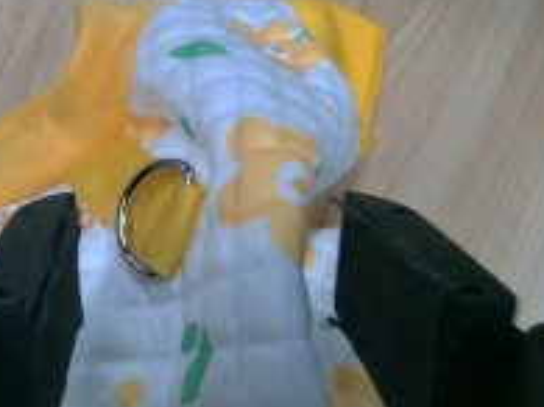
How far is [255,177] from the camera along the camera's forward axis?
101 millimetres

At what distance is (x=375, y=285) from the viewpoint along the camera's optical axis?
92mm

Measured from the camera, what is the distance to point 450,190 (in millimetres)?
215

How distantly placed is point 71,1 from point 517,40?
161 mm

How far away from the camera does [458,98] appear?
0.743 ft

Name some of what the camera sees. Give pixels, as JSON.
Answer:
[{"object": "metal D-ring", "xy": [160, 216]}, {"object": "garment", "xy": [224, 333]}]

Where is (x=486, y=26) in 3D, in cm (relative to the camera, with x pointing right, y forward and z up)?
(7.5, 23.8, 6.4)

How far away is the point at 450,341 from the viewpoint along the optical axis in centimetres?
7.7

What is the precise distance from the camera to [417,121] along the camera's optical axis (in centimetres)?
22.0

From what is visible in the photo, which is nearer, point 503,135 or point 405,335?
point 405,335

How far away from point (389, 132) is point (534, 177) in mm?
50

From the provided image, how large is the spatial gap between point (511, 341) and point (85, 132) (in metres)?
0.120

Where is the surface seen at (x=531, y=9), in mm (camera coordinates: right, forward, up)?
(92, 244, 71)

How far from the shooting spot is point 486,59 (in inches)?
9.19

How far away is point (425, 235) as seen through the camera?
3.57 inches

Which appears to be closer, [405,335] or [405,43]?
[405,335]

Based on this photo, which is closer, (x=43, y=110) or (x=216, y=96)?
(x=216, y=96)

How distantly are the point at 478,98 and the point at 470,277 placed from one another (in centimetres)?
16.2
